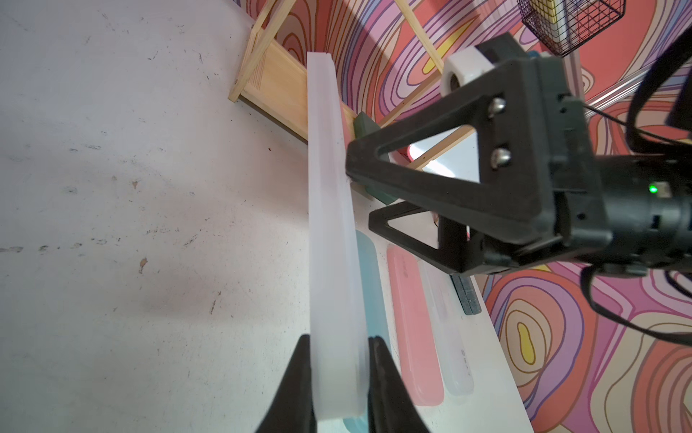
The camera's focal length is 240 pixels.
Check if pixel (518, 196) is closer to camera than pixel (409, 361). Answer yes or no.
Yes.
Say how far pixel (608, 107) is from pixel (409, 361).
89 centimetres.
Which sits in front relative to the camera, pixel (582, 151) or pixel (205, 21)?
Pixel (582, 151).
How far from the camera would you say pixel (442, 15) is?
52 centimetres.
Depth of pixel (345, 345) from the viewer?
9 centimetres.
